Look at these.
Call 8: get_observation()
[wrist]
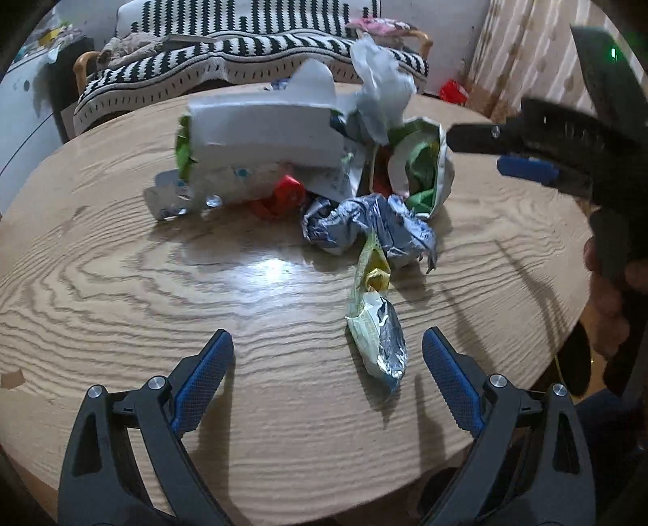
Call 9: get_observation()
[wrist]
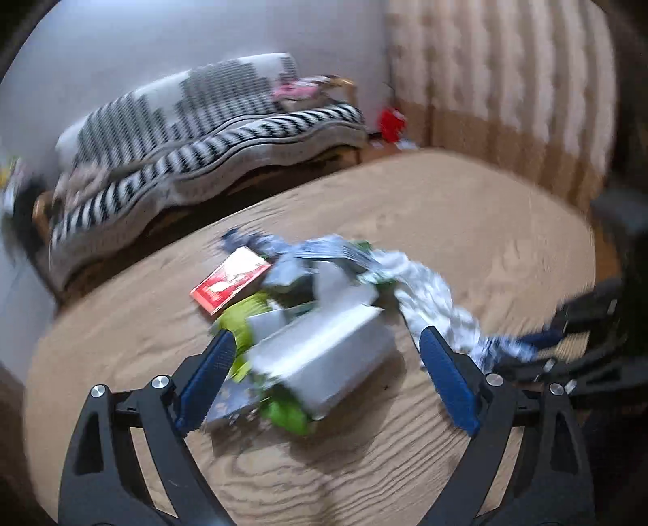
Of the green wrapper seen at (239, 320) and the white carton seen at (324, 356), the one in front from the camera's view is the white carton.
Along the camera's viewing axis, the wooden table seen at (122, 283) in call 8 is 125 millimeters out.
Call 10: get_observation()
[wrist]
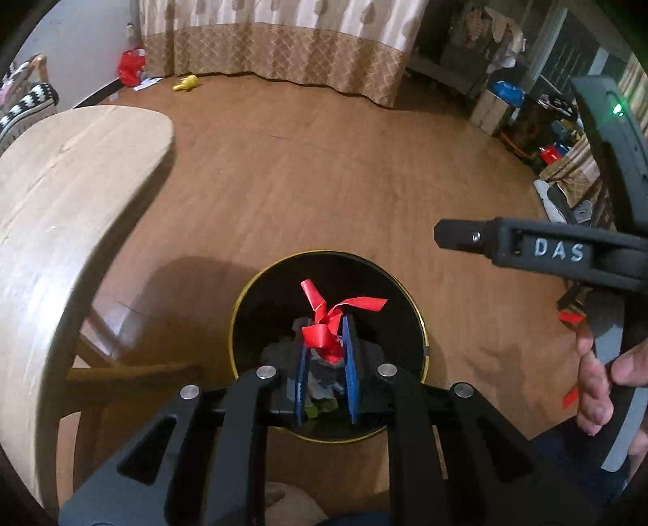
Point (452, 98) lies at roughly 2016 millimeters from the camera.
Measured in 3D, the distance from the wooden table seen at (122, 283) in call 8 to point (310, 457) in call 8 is 155 millimeters.
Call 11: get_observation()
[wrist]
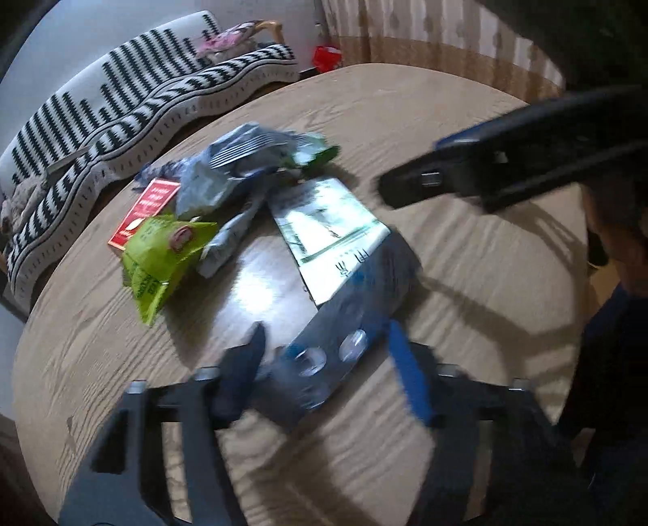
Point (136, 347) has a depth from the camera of 136 millimeters.
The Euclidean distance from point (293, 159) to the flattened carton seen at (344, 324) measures 134 millimeters.
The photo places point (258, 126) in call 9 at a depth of 957 millimeters.
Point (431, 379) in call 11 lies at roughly 71 millimeters from the camera.
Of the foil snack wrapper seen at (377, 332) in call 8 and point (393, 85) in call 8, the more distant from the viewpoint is point (393, 85) in call 8.
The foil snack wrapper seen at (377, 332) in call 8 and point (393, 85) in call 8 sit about 166 millimeters from each other.
